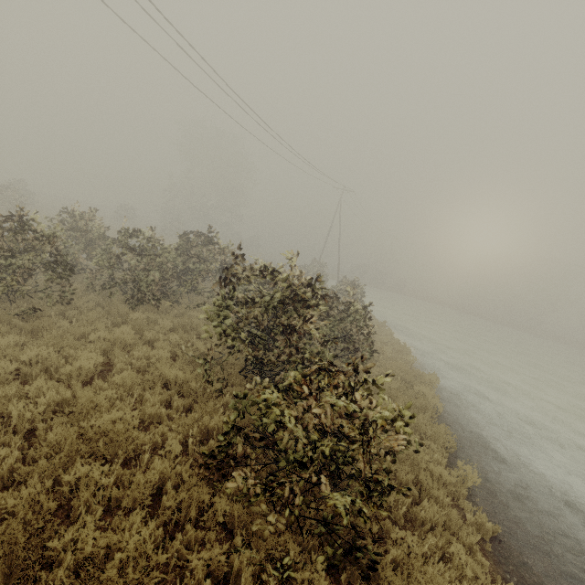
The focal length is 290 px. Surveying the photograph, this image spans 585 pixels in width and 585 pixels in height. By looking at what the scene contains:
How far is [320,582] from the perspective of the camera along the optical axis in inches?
139

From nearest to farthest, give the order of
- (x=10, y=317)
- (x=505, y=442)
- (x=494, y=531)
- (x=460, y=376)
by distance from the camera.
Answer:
(x=494, y=531) → (x=10, y=317) → (x=505, y=442) → (x=460, y=376)

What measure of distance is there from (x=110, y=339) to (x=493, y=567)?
9590 mm

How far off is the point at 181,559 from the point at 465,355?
22.1 meters

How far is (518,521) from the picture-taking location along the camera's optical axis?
6.09 meters

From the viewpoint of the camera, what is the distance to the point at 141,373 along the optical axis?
7.12 metres

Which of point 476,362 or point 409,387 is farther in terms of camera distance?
point 476,362

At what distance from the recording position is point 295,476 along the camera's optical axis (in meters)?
3.73

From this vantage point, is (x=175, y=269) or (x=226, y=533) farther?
(x=175, y=269)

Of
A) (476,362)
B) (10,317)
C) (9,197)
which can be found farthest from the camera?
(9,197)

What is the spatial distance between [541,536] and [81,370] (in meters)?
10.3

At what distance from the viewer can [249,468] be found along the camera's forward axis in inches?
193

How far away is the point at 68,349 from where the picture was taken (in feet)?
23.3

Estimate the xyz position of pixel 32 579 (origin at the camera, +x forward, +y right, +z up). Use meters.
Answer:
(3.17, -2.82, -3.12)

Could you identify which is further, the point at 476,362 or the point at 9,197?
the point at 9,197

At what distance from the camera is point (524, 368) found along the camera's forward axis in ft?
73.8

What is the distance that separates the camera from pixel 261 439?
170 inches

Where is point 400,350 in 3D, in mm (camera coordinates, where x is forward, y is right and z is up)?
(14742, 5459, -2925)

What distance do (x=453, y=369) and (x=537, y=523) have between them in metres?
10.6
